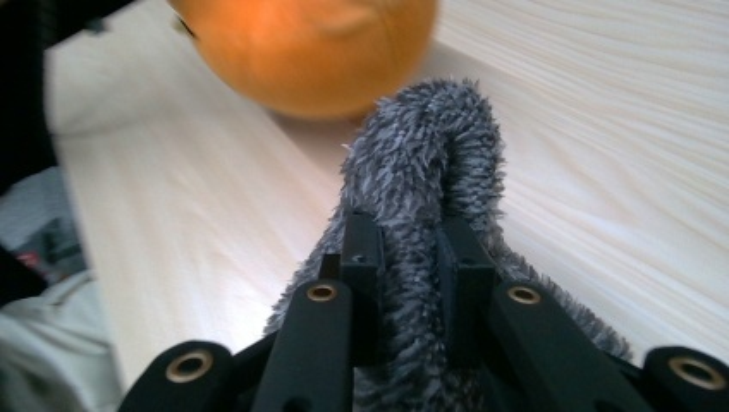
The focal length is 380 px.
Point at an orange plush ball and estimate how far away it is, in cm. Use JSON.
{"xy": [315, 55], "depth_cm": 17.9}
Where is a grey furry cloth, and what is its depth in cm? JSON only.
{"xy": [422, 172], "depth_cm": 9.4}
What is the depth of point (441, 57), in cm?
27.3
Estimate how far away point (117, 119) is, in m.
0.331
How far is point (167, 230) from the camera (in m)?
0.240
